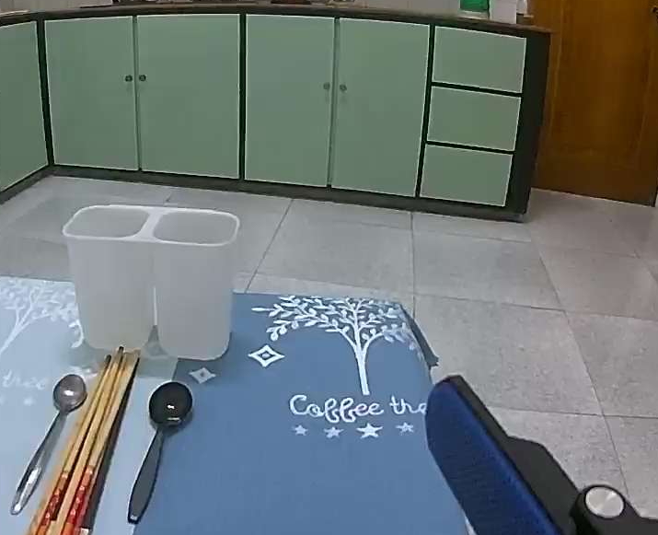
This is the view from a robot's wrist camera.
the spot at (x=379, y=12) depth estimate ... 1.96 metres
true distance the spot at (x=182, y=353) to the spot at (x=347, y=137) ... 1.80 metres
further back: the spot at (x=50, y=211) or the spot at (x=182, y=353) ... the spot at (x=50, y=211)
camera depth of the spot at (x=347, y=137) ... 2.20 metres
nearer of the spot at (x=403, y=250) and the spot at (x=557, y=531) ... the spot at (x=557, y=531)
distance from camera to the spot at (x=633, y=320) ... 1.64 metres
